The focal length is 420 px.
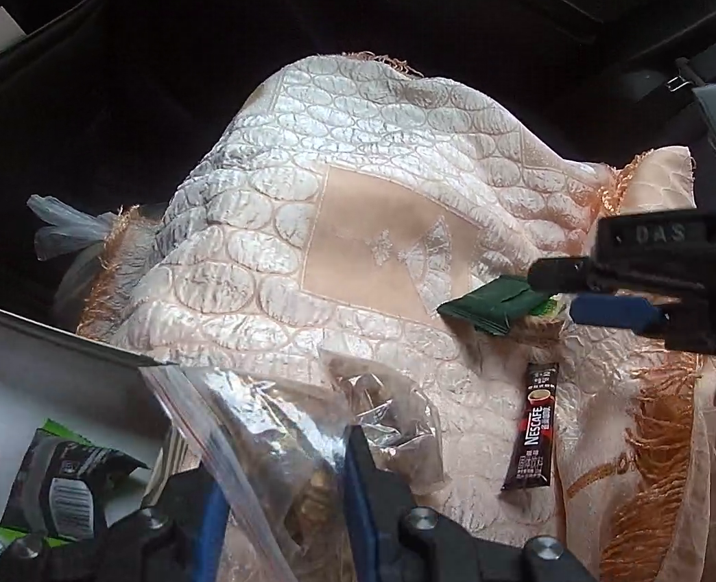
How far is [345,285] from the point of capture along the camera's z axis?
0.852 ft

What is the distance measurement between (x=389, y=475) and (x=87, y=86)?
1.593 feet

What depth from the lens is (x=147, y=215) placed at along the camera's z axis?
0.43 meters

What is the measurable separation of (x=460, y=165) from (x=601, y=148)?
0.28 metres

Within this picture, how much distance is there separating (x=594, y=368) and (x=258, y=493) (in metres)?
0.27

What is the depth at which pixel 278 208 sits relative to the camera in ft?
0.84

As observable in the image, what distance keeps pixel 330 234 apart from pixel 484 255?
137mm

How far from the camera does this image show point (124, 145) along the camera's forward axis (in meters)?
0.58

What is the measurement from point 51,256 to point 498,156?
459 millimetres

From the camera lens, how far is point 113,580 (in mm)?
48

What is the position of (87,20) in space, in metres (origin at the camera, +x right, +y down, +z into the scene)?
(-0.248, -0.281, 0.290)

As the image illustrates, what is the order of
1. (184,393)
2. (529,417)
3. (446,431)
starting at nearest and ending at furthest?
(184,393), (446,431), (529,417)

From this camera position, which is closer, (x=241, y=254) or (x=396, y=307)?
(x=241, y=254)

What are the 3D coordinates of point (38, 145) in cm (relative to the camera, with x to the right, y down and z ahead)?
(-30.2, -15.4, 30.8)

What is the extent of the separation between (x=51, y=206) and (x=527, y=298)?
1.446 ft

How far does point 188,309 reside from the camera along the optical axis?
21.2 cm

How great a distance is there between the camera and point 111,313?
14.06 inches

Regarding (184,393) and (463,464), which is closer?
(184,393)

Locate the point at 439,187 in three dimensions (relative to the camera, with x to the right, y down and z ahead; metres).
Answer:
(0.064, -0.078, 0.312)

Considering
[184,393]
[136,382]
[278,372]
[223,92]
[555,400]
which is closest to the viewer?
[184,393]

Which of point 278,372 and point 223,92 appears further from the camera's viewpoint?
point 223,92

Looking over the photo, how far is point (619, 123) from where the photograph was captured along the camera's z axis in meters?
0.45

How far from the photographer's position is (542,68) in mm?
479
